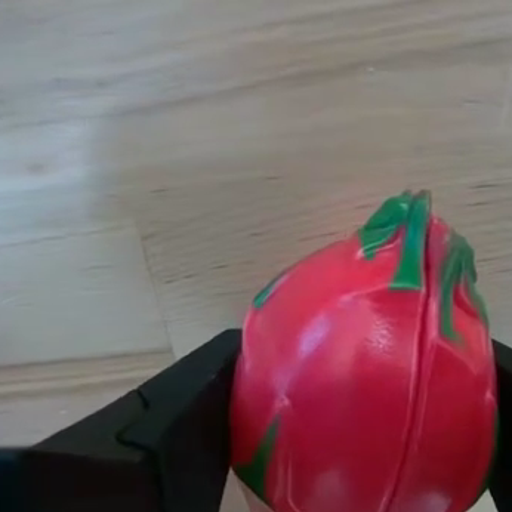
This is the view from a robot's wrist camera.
the red fruit seen at (366, 391) separation from fingertips: 39 millimetres
